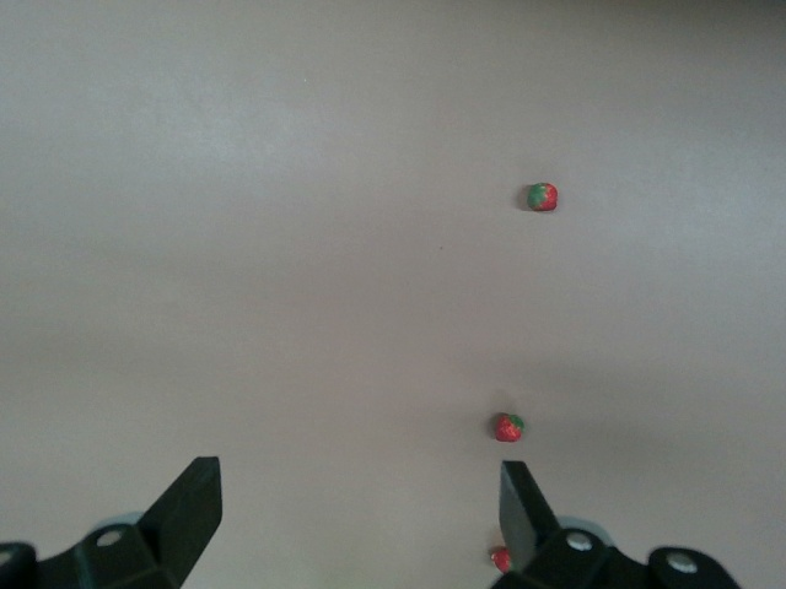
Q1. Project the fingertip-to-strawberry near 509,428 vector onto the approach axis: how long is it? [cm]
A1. ~39.5 centimetres

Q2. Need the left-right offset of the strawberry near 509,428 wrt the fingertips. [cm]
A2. Right: 15.1 centimetres

